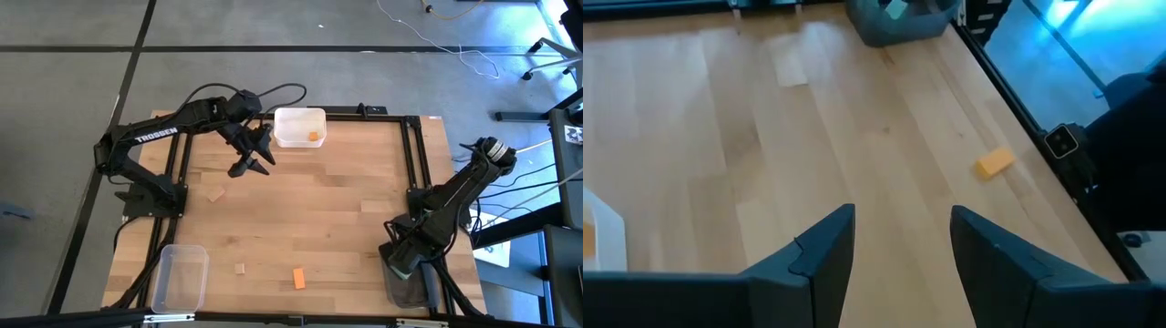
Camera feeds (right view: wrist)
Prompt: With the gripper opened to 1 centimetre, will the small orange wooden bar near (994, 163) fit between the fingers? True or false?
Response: False

